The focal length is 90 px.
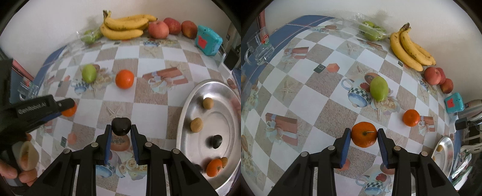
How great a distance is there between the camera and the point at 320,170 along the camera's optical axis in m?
0.048

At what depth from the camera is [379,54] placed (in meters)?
0.250

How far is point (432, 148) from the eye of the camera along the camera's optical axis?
210mm

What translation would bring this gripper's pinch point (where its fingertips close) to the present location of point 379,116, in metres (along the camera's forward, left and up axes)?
(0.061, -0.034, 0.014)

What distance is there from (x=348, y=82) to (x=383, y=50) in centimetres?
18.6

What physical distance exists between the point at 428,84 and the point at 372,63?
24.3 centimetres

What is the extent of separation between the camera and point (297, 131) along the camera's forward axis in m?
0.135

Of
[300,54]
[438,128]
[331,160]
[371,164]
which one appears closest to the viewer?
[331,160]

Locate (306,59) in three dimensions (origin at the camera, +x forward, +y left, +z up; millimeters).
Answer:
(180, 142, 116)

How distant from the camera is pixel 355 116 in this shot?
17.7 centimetres

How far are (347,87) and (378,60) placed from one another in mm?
128

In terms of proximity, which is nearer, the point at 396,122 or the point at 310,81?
the point at 310,81

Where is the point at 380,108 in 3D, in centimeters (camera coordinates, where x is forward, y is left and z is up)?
(19.7, -3.8, -0.5)

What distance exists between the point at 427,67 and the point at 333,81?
0.410 metres

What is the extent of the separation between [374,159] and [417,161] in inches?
4.57

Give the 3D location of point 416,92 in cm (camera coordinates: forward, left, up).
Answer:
(24.7, -16.3, 4.2)

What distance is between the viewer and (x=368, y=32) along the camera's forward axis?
0.793ft

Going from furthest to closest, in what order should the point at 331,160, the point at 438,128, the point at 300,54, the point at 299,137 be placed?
the point at 438,128
the point at 300,54
the point at 299,137
the point at 331,160

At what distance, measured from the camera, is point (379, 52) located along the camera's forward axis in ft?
0.823

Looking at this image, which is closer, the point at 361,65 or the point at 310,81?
the point at 310,81

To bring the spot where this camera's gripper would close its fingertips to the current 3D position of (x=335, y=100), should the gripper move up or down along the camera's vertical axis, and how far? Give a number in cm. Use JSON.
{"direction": "up", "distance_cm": 4.6}

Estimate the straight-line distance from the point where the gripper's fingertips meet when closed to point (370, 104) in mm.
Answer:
75

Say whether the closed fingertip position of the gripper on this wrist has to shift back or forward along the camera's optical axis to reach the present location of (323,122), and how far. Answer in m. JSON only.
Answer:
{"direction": "forward", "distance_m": 0.025}

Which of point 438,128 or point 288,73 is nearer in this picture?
point 288,73

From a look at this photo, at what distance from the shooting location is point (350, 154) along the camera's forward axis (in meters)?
0.152

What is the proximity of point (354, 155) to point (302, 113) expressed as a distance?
0.126 metres

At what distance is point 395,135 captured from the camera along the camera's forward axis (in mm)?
188
